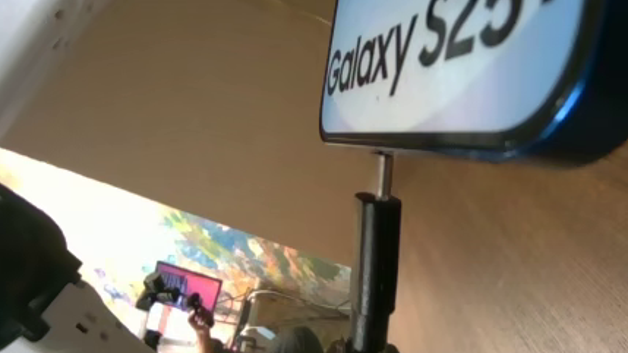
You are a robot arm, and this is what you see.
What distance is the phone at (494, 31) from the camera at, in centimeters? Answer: 4.2
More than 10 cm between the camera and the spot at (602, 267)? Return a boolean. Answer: True
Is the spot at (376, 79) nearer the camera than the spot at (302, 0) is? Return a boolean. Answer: True
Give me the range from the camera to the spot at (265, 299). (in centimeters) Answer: 211.4
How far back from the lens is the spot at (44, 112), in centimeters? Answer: 79.7
